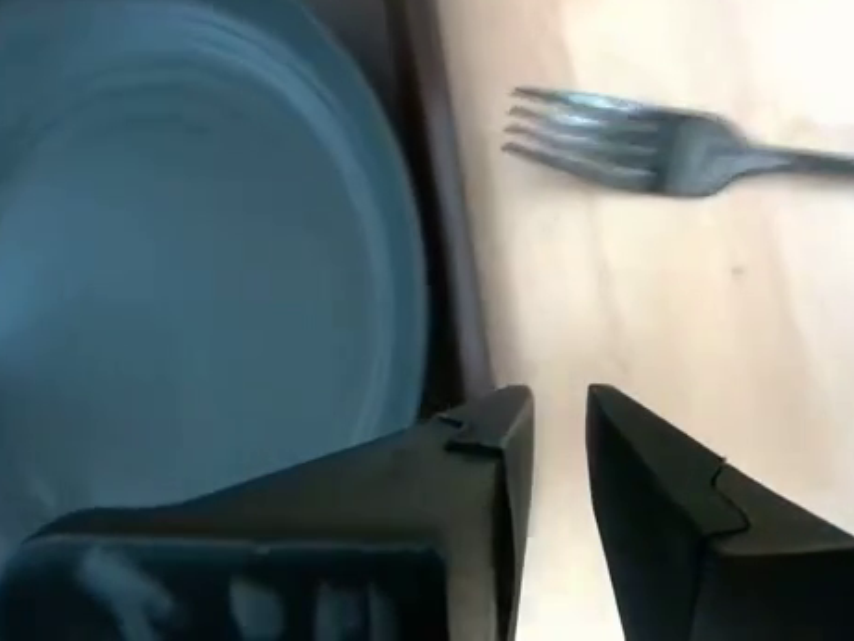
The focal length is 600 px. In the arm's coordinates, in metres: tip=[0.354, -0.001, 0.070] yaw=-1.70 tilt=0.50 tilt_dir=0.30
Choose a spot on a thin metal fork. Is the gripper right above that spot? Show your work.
Thin metal fork: at (634, 147)
Going straight down, the gripper lands at: (575, 401)
Error right in the image ≈ 0.019 m
Error up in the image ≈ 0.076 m
Image right, in the arm's axes = (cos(yaw), sin(yaw)) = (cos(-1.70), sin(-1.70)) = (-0.129, -0.992)
Image up, in the arm's axes = (-sin(yaw), cos(yaw)) = (0.992, -0.129)
Move = error right × image right + error up × image up = 0.019 × (-0.129, -0.992) + 0.076 × (0.992, -0.129) = (0.073, -0.029) m
Target = tip + move = (0.354, -0.001) + (0.073, -0.029) = (0.427, -0.030) m
Length of the move = √(0.073² + (-0.029)²) = 0.079 m
Lined up (within 0.02 m)? 0.079 ≥ 0.02, so no
